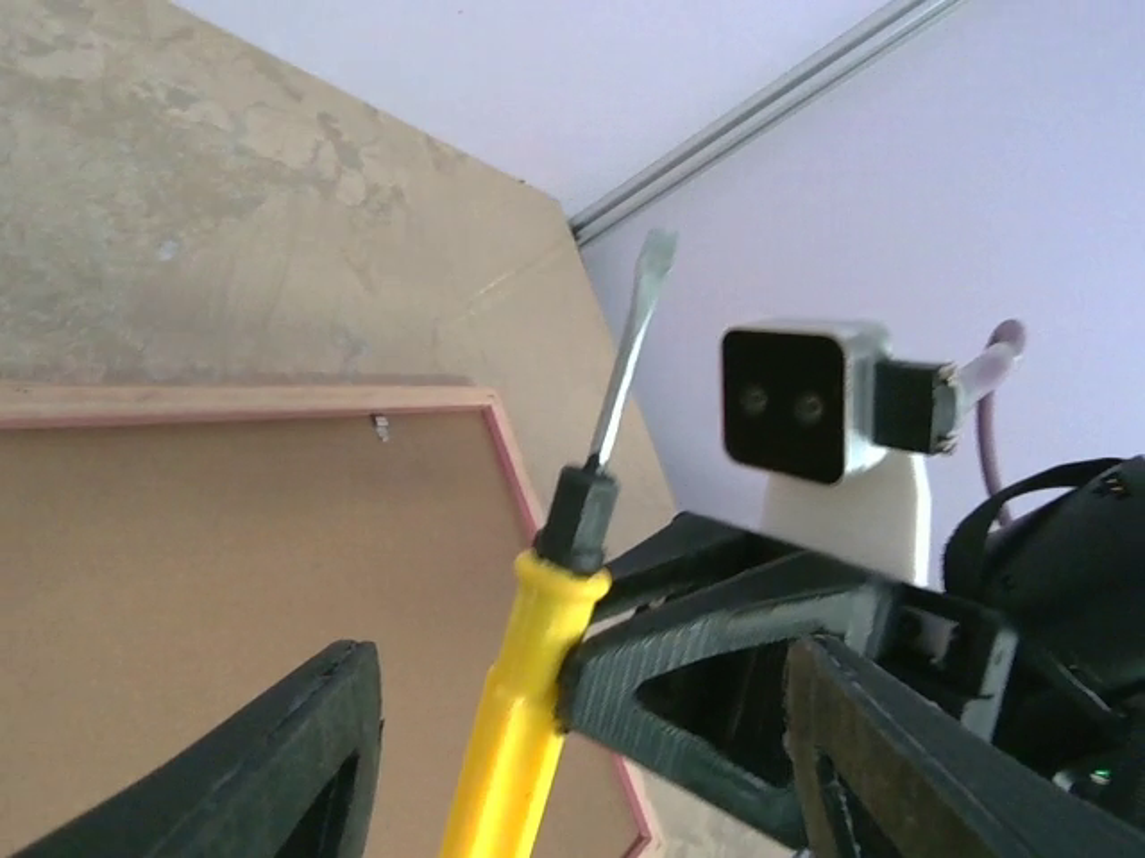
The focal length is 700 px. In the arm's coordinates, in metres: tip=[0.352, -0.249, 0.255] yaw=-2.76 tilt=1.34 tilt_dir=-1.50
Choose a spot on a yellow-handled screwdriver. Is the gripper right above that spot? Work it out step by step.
Yellow-handled screwdriver: pixel (562, 576)
Where the gripper would land: left of the image
Error right in the image ≈ 0.015 m
Error up in the image ≈ 0.030 m
Image right, in the arm's axes = (cos(yaw), sin(yaw)) = (cos(-2.76), sin(-2.76)) = (-0.928, -0.372)
Image up, in the arm's axes = (-sin(yaw), cos(yaw)) = (0.372, -0.928)
Move = error right × image right + error up × image up = 0.015 × (-0.928, -0.372) + 0.030 × (0.372, -0.928) = (-0.003, -0.033) m
New position = tip + move = (0.352, -0.249) + (-0.003, -0.033) = (0.349, -0.282) m
Length of the move = √((-0.003)² + (-0.033)²) = 0.033 m
Lined up (within 0.02 m)? 0.033 ≥ 0.02, so no
